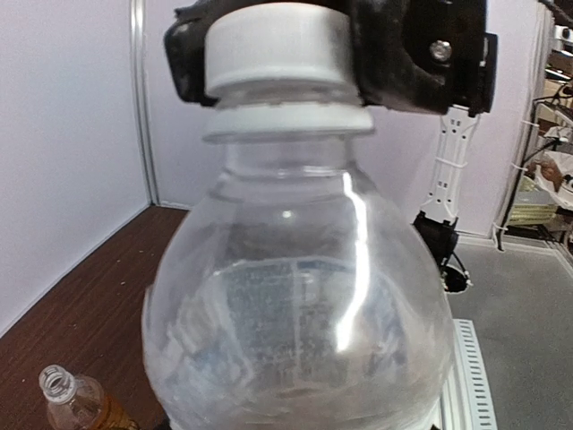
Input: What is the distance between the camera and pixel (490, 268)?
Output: Depth: 59.8 cm.
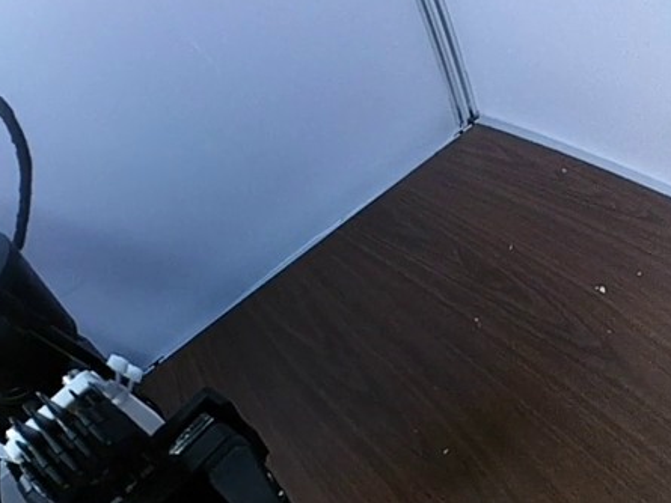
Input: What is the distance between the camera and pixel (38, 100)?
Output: Depth: 50.2 cm.
